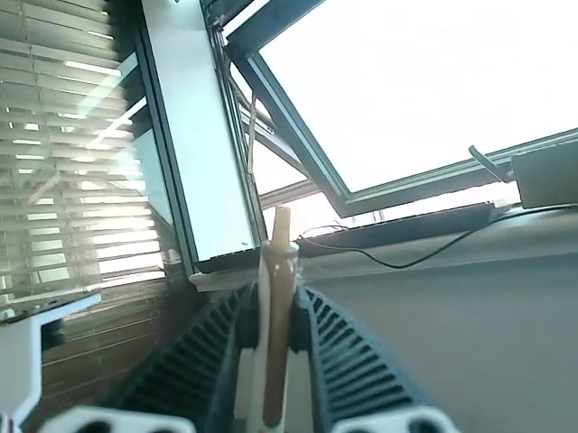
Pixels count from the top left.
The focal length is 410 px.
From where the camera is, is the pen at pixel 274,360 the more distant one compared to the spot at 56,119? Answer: No
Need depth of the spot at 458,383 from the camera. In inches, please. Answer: Approximately 17.3 inches
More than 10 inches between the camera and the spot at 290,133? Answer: Yes
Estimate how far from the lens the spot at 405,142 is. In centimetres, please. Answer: Approximately 80.6 centimetres
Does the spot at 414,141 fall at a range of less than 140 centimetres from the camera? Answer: Yes
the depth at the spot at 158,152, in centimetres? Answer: Approximately 70.2 centimetres
